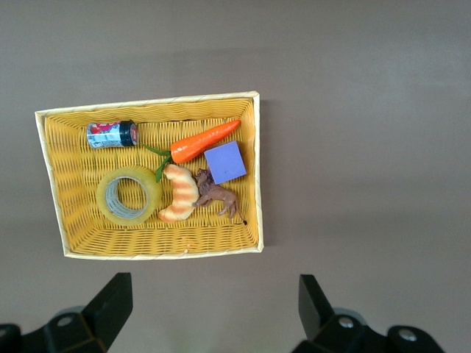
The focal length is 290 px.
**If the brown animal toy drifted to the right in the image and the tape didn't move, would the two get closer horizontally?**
No.

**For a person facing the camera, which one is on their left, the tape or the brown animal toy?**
The brown animal toy.

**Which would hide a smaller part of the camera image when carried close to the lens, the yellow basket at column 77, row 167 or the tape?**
The tape.

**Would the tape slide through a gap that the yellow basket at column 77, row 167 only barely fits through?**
Yes.

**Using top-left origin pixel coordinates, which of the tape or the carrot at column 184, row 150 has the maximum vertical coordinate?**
The tape.

